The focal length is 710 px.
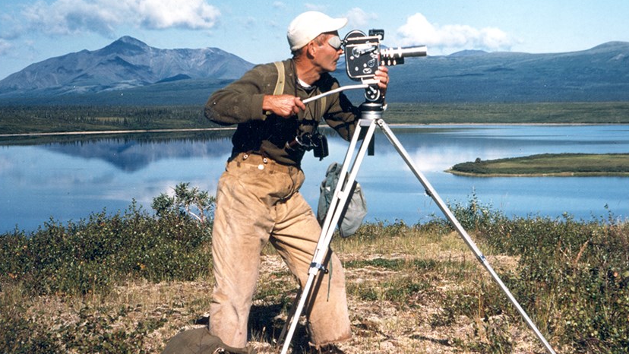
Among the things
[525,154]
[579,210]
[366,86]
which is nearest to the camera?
[366,86]

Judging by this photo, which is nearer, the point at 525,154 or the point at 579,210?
the point at 579,210

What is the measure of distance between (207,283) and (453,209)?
28.5 ft

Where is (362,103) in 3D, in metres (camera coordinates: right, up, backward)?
(0.26, 0.40, -3.92)

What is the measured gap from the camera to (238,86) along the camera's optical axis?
12.3 feet

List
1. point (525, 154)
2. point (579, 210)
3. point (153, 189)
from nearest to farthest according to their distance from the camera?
point (579, 210) → point (153, 189) → point (525, 154)

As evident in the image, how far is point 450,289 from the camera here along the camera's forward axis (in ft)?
19.3

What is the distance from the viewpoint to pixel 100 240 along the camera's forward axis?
807 cm

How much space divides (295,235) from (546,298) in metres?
2.02

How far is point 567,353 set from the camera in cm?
423

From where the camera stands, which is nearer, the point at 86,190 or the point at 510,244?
the point at 510,244

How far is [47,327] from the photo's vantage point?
174 inches

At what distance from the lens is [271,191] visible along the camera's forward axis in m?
3.93

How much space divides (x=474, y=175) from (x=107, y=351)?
5552cm

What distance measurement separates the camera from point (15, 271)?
22.6 feet

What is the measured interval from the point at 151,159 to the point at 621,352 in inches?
2967

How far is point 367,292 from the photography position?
586cm

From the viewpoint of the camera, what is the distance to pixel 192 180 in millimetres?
49190

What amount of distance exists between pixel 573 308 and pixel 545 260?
5.15 feet

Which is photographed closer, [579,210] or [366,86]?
[366,86]

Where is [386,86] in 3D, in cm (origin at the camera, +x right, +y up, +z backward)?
(39, 48, -385)

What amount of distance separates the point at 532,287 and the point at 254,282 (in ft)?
7.83

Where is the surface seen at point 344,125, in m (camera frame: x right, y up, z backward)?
(0.18, 0.31, -4.30)
